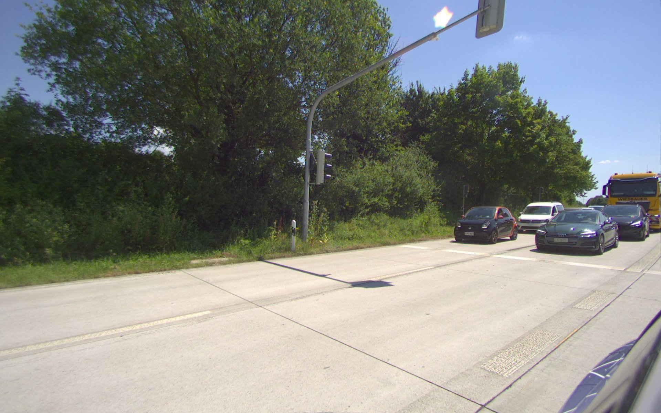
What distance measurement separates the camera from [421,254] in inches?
425

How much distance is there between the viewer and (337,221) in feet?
54.5

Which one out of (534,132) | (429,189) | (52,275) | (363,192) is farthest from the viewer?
(534,132)

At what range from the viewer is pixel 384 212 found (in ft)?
64.1

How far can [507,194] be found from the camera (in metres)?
29.1

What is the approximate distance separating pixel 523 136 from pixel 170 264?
980 inches

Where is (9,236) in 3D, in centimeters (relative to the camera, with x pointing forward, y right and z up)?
(894, -829, -87)

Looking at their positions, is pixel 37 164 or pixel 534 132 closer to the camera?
pixel 37 164

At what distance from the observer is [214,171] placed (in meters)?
15.4

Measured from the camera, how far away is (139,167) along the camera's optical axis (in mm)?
12494

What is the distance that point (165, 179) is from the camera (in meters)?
12.9

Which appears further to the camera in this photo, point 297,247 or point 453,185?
point 453,185

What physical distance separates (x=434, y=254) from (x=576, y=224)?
4808mm

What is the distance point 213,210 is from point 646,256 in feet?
45.8

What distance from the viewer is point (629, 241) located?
1440 cm

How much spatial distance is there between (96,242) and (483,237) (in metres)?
13.7

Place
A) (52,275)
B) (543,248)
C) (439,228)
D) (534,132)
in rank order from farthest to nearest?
(534,132) → (439,228) → (543,248) → (52,275)

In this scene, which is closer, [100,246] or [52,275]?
[52,275]

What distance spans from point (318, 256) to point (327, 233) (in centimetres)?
467

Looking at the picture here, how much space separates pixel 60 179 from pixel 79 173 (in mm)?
534

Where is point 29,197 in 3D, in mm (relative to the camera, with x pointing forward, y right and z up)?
(9660, -8382, 151)

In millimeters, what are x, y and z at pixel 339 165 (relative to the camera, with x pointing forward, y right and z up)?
(17863, 689, 1860)

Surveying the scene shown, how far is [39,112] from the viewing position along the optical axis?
1116cm
